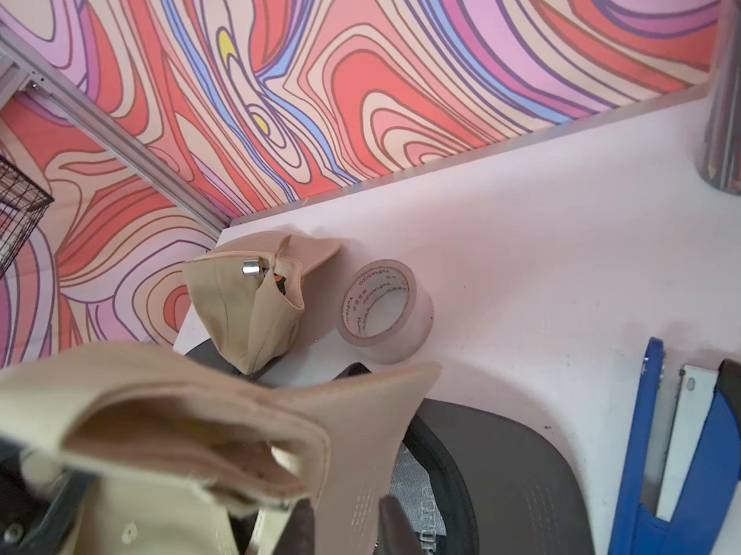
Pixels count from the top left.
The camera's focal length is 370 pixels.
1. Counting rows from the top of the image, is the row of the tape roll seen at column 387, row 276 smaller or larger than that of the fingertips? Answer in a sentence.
The row number is smaller for the tape roll seen at column 387, row 276.
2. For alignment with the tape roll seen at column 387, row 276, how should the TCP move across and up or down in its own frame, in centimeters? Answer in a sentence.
To center the tape roll seen at column 387, row 276 on the tool axis, the gripper moves 3.9 centimeters right and 7.0 centimeters down.
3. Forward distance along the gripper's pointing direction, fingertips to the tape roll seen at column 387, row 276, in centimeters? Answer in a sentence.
Along the gripper's pointing direction, the tape roll seen at column 387, row 276 lies ahead of the fingertips by 32.7 centimeters.
